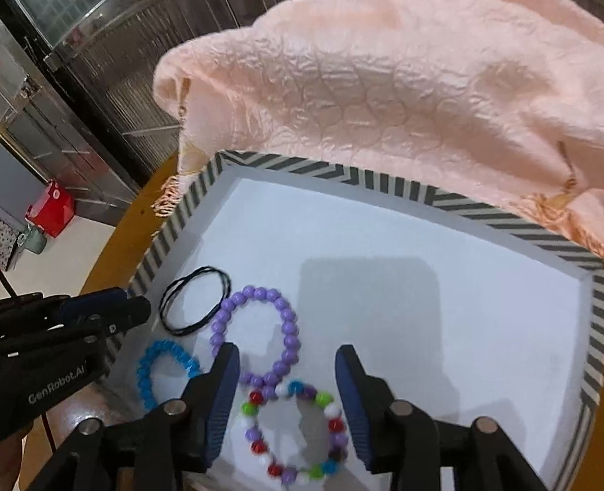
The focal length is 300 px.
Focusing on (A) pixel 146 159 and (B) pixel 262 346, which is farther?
(A) pixel 146 159

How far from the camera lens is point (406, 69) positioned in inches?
6.64

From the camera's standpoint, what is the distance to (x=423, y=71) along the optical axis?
164mm

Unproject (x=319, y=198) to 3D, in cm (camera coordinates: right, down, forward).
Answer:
(1.4, -3.8, 23.7)

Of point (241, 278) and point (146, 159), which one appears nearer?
point (241, 278)

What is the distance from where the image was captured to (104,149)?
1.008 m

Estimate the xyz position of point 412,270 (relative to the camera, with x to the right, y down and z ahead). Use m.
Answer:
(0.076, 0.016, 0.190)

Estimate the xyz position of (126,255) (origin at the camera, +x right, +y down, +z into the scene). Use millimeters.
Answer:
(-188, 7, 276)

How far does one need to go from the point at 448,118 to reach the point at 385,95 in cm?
5.0

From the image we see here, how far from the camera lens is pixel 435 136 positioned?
0.214 m

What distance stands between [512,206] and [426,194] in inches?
3.72

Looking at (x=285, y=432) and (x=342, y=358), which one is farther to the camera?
(x=285, y=432)

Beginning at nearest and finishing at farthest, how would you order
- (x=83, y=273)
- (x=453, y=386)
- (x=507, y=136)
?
(x=453, y=386) < (x=507, y=136) < (x=83, y=273)

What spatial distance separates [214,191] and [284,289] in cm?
11.4

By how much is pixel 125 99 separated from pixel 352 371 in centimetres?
109.1

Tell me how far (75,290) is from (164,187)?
1755 mm

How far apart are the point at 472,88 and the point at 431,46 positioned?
1.68 inches

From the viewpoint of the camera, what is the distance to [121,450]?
0.054 m

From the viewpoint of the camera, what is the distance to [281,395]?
0.167 metres

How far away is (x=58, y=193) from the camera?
179.4 centimetres

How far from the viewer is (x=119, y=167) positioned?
3.631 ft

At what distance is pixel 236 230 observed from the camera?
242 millimetres

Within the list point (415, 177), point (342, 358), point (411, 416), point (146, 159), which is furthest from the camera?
point (146, 159)
